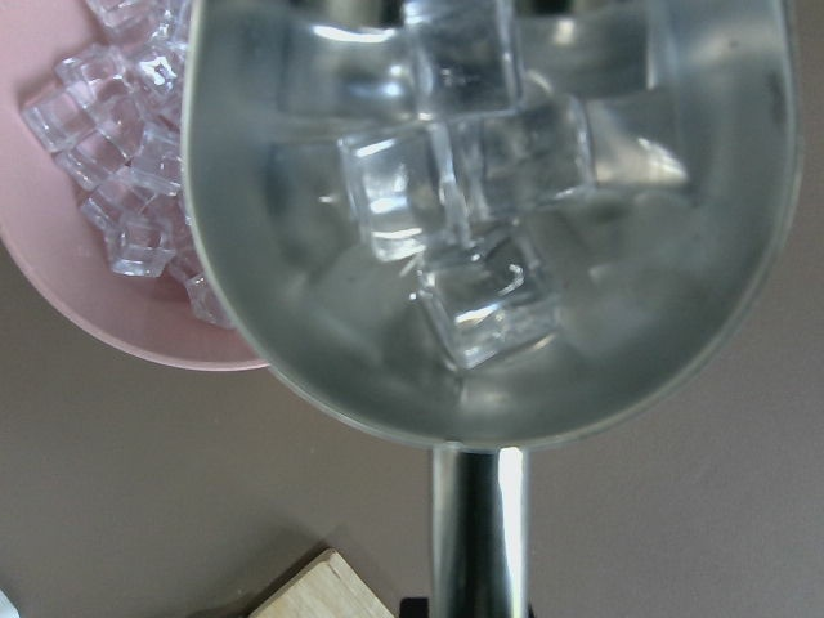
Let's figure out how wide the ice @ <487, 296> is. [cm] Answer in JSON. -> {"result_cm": 2.4}
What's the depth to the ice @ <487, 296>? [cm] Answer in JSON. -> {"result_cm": 11.0}
